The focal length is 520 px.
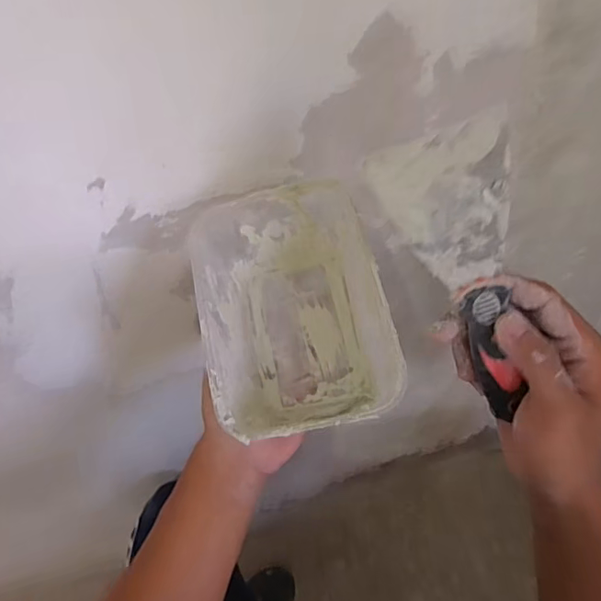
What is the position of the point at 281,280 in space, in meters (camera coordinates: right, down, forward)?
(-0.016, -0.016, 0.419)

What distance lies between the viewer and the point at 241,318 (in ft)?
1.30

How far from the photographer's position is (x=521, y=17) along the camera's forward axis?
384 mm

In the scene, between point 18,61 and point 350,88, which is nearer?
point 18,61

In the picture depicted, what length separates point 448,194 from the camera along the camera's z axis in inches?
10.70

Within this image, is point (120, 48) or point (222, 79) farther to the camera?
point (222, 79)

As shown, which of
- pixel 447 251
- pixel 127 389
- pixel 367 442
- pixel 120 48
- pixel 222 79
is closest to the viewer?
pixel 447 251

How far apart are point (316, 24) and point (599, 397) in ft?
0.95

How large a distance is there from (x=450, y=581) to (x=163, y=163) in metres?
1.04

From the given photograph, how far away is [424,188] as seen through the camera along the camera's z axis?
0.884 feet

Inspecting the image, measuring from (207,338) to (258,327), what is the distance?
0.257 ft

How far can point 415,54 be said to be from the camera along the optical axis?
1.249 feet

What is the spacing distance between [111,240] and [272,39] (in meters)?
0.20

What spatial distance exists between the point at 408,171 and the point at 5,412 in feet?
1.72

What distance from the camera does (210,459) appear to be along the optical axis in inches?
14.89

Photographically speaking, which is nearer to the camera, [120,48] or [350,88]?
[120,48]

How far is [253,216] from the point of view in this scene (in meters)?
0.39

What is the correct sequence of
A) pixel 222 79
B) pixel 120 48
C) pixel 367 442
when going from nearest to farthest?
1. pixel 120 48
2. pixel 222 79
3. pixel 367 442

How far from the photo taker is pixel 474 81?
408 mm

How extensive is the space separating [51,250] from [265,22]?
0.802 feet

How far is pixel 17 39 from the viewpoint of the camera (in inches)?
11.79

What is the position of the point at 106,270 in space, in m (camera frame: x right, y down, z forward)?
(-0.172, -0.027, 0.450)

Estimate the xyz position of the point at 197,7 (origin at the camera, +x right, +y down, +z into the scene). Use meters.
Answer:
(-0.064, -0.181, 0.316)
